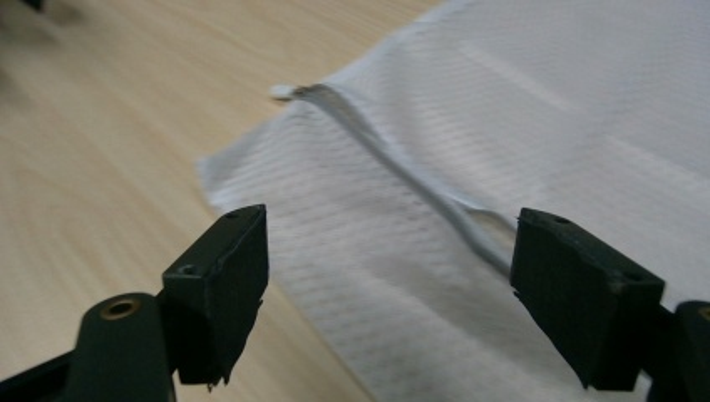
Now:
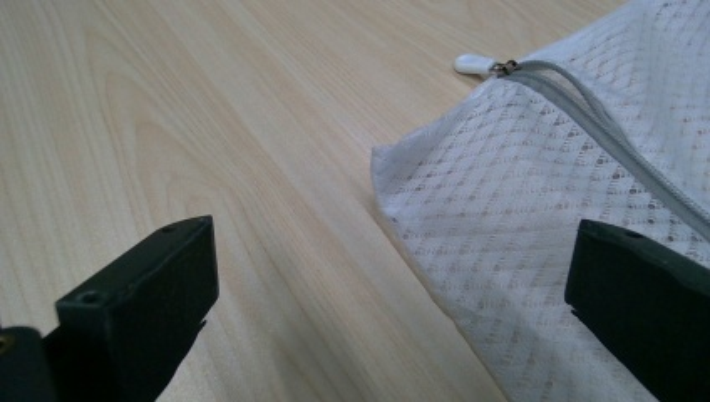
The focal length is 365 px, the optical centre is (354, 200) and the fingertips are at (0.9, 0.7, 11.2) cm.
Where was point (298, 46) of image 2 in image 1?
[153, 94]
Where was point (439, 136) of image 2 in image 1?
[247, 146]
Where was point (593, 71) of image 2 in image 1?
[361, 88]
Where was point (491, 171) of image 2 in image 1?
[286, 168]
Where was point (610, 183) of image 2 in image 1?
[366, 167]
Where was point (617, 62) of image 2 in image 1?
[377, 81]
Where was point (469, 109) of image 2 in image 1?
[271, 125]
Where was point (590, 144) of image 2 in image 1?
[353, 143]
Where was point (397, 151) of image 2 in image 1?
[214, 159]
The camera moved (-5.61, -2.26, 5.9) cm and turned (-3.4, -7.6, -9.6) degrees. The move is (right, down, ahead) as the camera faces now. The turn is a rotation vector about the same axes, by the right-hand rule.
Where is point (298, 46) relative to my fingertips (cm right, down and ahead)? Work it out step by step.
Same point in image 1: (153, 94)
Lens distortion: small
Without the rotation = (153, 94) rotated by (3.4, 7.6, 9.6) degrees = (229, 50)
Parallax in x = 229 - 298 = -69 px
Pixels from centre = 229 - 354 = -125 px
Depth = (focal length * move right - pixels from centre * move ahead) / parallax = (365 * (-5.61) - (-125) * 5.9) / (-69) = (-2047.65 - (-737.5)) / (-69) = -1310.15 / (-69) = 19.0 cm
Right of the camera = (x - centre x) * depth / focal length = (298 - 354) * 19.0 / 365 = -2.9 cm
Down from the camera = (y - centre y) * depth / focal length = (46 - 200) * 19.0 / 365 = -8.0 cm
Offset = (right, down, depth) - fingertips = (-2.9, -8.0, 19.0) - (0.9, 0.7, 11.2) = (-3.8, -8.7, 7.8) cm
Between the fingers? no
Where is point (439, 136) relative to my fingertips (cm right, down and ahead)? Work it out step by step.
Same point in image 1: (247, 146)
Lens distortion: small
Without the rotation = (247, 146) rotated by (3.4, 7.6, 9.6) degrees = (309, 113)
Parallax in x = 309 - 439 = -130 px
Pixels from centre = 309 - 354 = -45 px
Depth = (focal length * move right - pixels from centre * move ahead) / parallax = (365 * (-5.61) - (-45) * 5.9) / (-130) = (-2047.65 - (-265.5)) / (-130) = -1782.15 / (-130) = 13.7 cm
Right of the camera = (x - centre x) * depth / focal length = (439 - 354) * 13.7 / 365 = 3.2 cm
Down from the camera = (y - centre y) * depth / focal length = (136 - 200) * 13.7 / 365 = -2.4 cm
Offset = (right, down, depth) - fingertips = (3.2, -2.4, 13.7) - (0.9, 0.7, 11.2) = (2.3, -3.1, 2.5) cm
Between the fingers? no
